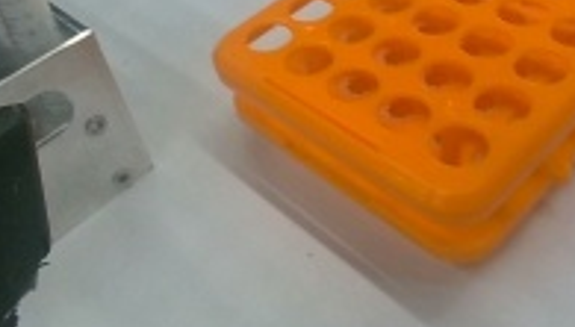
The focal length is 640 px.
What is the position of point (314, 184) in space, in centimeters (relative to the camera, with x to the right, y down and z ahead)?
(1.1, 0.8, 25.7)

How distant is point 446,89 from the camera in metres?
0.223

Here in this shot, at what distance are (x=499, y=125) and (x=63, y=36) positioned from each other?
151 millimetres

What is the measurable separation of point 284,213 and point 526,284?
91 mm

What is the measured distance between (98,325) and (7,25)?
10.8cm

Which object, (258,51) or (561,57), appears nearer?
(561,57)

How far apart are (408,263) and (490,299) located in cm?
3.0

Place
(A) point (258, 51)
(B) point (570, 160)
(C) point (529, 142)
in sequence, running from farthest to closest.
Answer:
(A) point (258, 51) > (B) point (570, 160) > (C) point (529, 142)

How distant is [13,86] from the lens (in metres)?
0.214

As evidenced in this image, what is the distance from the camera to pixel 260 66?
232 millimetres

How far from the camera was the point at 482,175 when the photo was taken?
0.609 feet

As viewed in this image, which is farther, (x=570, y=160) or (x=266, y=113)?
(x=266, y=113)

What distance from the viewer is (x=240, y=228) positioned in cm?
24.8

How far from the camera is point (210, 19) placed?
0.345 m

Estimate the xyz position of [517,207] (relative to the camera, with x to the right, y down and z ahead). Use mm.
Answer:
(76, 14, 209)

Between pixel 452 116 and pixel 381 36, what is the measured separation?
0.158 ft

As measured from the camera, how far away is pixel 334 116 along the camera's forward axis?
210mm

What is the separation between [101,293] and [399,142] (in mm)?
122

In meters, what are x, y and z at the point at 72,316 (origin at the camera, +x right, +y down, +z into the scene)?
(-0.076, 0.054, 0.235)

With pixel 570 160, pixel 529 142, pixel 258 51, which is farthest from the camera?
pixel 258 51

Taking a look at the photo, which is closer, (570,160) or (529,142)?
(529,142)

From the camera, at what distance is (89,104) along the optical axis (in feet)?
0.782

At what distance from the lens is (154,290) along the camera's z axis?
0.237 meters
